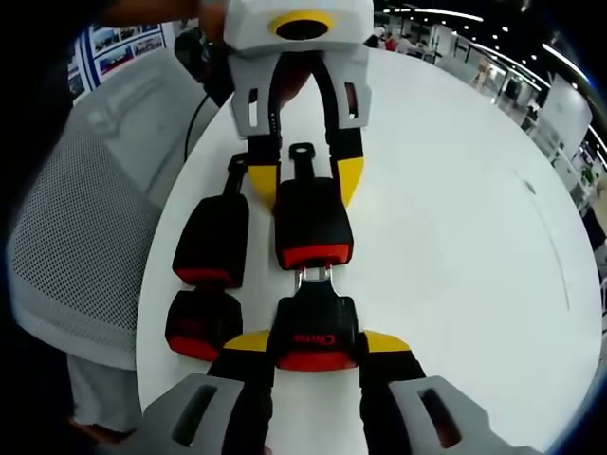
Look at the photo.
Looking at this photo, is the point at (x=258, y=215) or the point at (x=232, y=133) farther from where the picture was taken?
It would be the point at (x=232, y=133).

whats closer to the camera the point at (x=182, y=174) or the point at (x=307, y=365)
The point at (x=307, y=365), I think.

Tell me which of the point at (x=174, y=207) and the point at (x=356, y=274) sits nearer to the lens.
That would be the point at (x=356, y=274).

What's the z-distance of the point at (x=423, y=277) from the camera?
I'd estimate 15.2 cm.

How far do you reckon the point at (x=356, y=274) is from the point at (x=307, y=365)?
About 8.0 cm, straight-line.

